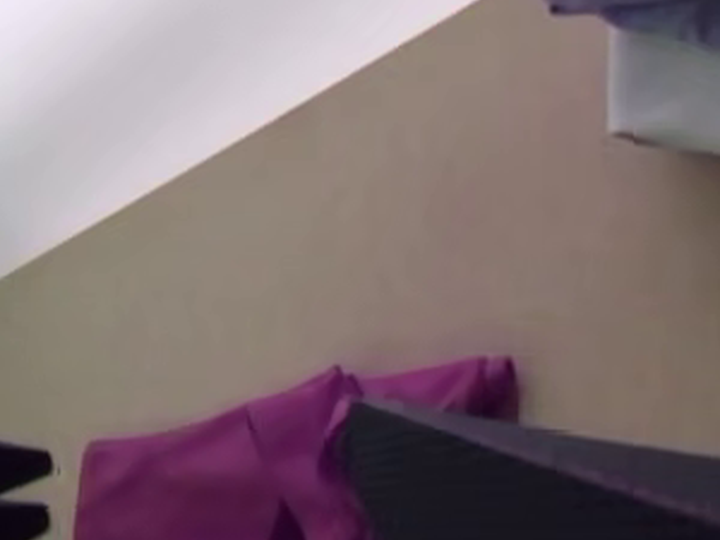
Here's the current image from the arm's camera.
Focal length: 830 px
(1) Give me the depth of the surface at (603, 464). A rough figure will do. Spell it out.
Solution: three inches
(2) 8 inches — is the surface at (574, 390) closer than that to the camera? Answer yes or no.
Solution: no
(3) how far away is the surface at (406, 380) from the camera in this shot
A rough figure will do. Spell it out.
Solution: eighteen inches
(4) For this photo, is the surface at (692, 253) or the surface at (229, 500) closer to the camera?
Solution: the surface at (692, 253)
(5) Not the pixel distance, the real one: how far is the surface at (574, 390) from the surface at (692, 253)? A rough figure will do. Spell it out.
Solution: three inches
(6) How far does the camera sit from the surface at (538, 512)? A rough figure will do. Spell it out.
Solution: three inches
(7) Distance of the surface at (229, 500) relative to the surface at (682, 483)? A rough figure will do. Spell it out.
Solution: eighteen inches
